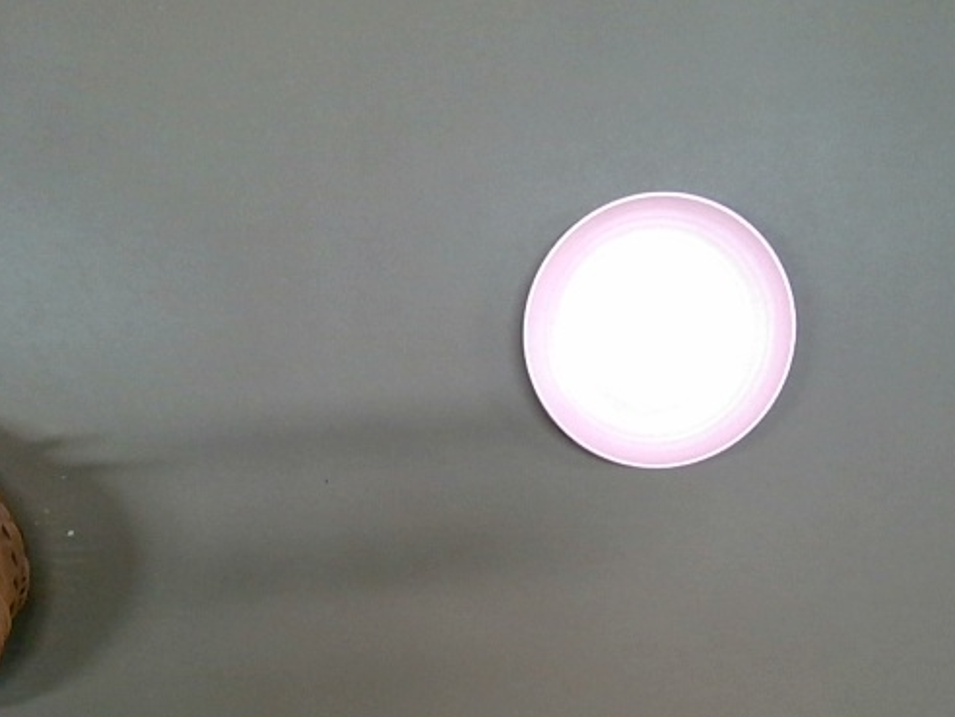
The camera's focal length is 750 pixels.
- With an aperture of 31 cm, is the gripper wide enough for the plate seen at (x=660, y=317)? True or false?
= True.
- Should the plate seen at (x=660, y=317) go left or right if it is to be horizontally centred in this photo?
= left
